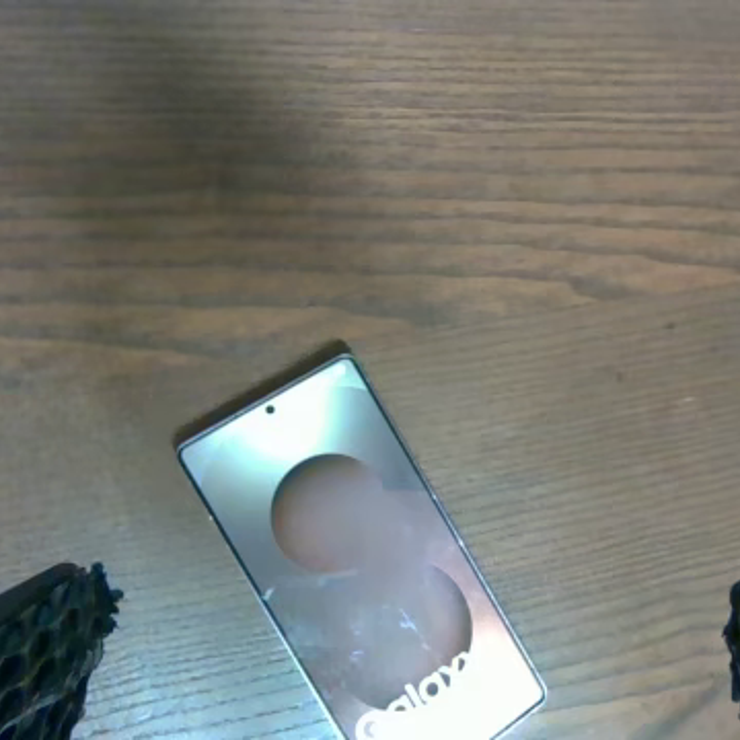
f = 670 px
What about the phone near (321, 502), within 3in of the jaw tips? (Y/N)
N
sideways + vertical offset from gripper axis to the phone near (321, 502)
left by 1.5in, then down by 3.4in
